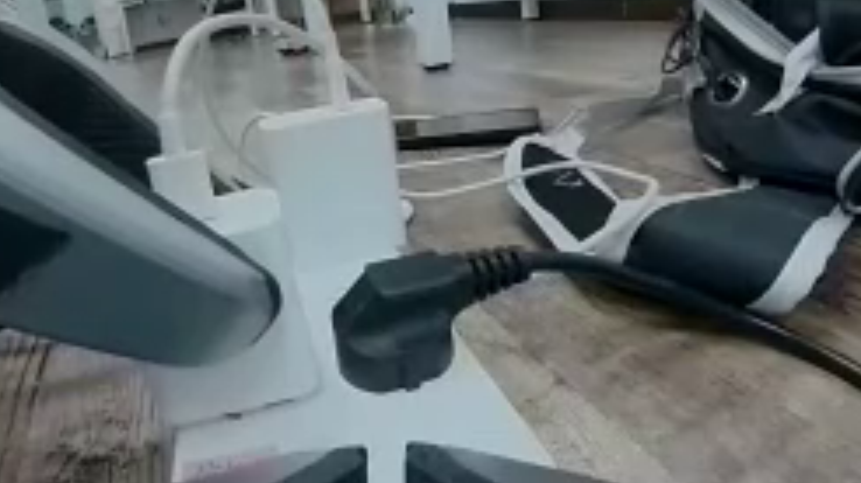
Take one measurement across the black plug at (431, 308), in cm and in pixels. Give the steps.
True span ≈ 3.6 cm
Edge pixels: (420, 253), (444, 373)
Span in the image = sqrt((444 - 420)^2 + (373 - 253)^2) = 122 px
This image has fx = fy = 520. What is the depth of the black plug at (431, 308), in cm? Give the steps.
Depth = focal length * true span / span in the image = 520 * 3.6 / 122 = 15.3 cm
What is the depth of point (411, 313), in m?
0.15
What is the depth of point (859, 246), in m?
0.22
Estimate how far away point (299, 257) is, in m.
0.22
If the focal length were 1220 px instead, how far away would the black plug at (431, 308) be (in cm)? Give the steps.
Depth = focal length * true span / span in the image = 1220 * 3.6 / 122 = 36.0 cm
